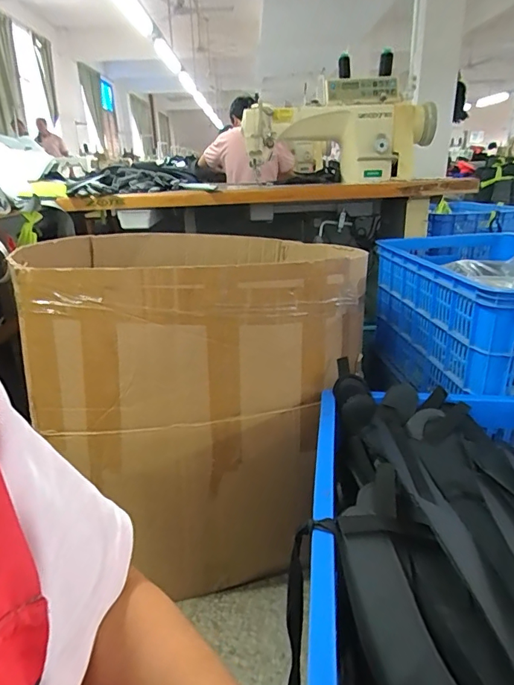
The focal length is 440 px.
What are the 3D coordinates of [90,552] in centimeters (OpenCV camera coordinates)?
(-11.0, 13.9, 29.1)

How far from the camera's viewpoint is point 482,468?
2.157 feet

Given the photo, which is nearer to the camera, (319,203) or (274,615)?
(274,615)

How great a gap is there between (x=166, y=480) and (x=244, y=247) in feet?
2.332

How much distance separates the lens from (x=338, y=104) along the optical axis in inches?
50.98

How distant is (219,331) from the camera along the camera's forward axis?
0.707 metres

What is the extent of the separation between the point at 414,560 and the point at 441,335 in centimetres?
52.6

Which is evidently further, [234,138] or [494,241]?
[234,138]

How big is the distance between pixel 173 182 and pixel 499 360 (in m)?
1.043

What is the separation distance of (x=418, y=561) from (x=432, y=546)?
0.034 meters

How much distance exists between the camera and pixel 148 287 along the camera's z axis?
0.665 m

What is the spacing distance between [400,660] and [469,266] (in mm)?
798

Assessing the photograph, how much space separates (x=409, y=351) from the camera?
1.109 metres

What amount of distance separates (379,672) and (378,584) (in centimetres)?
8.0

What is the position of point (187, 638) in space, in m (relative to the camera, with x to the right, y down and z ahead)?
(-0.047, 0.199, 0.295)

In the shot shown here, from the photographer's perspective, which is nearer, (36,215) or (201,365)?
(201,365)

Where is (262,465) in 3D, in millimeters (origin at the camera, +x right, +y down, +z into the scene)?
(9, 222, 796)

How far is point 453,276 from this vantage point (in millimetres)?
849

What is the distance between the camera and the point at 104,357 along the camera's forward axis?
68.8 centimetres

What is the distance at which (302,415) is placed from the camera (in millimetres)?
805

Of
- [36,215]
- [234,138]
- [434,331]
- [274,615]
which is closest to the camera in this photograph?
[274,615]

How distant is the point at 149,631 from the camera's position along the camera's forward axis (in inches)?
11.36

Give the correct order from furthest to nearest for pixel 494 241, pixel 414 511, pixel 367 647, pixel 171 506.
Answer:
pixel 494 241 > pixel 171 506 > pixel 414 511 > pixel 367 647
